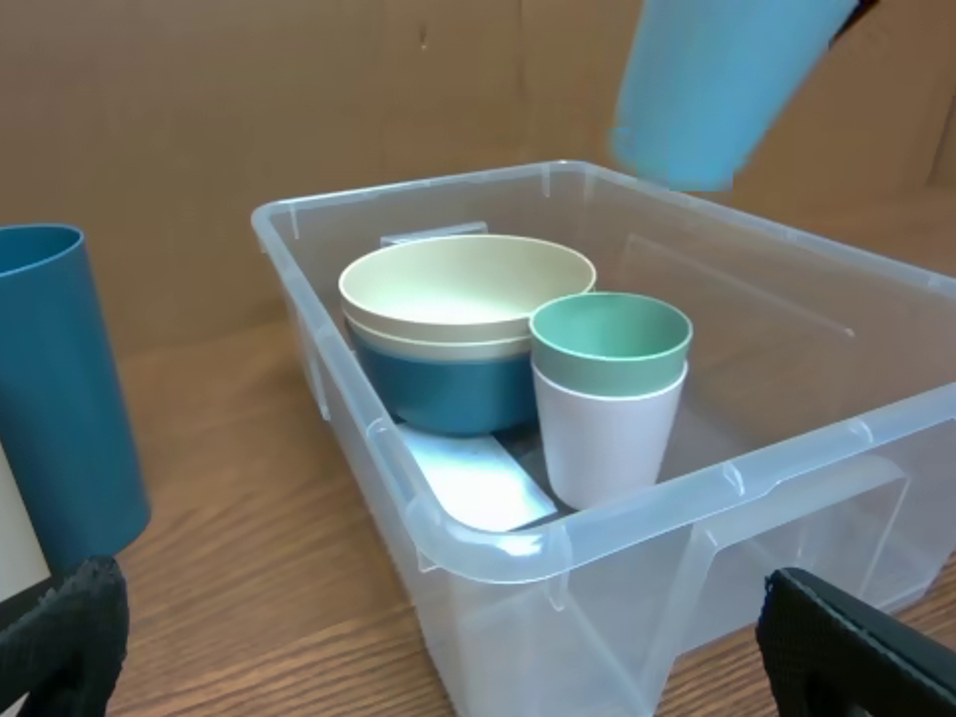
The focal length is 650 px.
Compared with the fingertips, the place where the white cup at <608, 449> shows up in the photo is higher.
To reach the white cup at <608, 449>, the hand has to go right.
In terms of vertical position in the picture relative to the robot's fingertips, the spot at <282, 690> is further down.
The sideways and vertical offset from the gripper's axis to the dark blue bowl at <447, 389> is 0.001m left and 0.110m down.
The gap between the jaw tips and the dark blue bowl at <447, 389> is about 0.286m.
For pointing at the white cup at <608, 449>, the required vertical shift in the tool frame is down.
